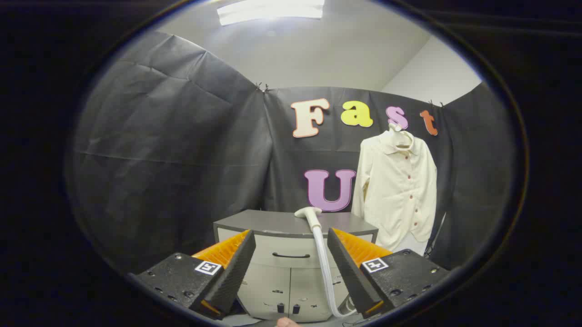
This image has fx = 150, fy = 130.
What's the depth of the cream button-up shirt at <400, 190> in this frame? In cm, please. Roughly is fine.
50 centimetres
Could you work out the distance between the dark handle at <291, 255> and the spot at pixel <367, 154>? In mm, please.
525 millimetres
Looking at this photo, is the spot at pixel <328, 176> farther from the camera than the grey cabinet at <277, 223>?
yes
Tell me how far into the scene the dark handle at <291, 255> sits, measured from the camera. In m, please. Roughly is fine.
0.38 metres
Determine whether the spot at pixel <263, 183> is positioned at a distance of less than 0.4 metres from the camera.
no
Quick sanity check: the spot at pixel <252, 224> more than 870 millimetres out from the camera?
no
